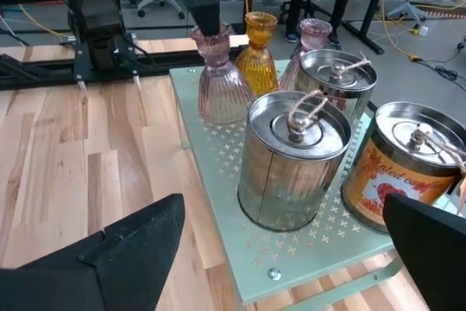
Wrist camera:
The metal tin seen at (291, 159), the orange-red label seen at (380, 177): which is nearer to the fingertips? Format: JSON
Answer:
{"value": "metal tin"}
